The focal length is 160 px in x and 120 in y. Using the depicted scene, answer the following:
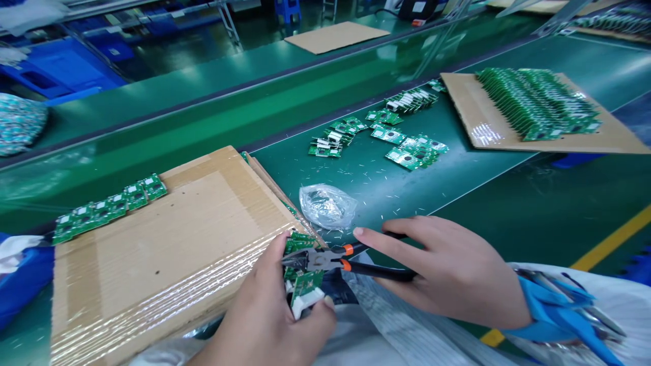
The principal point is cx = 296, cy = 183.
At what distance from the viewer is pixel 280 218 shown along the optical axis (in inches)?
9.96

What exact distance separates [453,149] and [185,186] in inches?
22.55

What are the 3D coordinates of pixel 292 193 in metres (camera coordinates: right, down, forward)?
(-0.009, 0.027, 0.327)

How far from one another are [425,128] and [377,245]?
1.423 feet

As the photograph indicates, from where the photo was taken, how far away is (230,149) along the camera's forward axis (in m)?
0.341

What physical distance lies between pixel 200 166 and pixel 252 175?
4.64 inches

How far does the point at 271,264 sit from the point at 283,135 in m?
0.380

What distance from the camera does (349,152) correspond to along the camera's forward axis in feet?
1.212

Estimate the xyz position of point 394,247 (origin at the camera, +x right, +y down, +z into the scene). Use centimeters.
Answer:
(7.6, 6.7, 12.6)

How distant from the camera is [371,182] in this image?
328 millimetres

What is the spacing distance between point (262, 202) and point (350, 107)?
419 mm

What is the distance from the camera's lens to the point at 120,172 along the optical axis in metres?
0.456

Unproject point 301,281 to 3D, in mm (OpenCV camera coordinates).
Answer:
(4, 101, 124)

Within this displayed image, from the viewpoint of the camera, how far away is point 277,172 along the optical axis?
35.7 cm

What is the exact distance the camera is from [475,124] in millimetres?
372

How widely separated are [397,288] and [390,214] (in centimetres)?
17.9

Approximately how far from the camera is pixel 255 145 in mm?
408

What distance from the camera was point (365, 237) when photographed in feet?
0.456
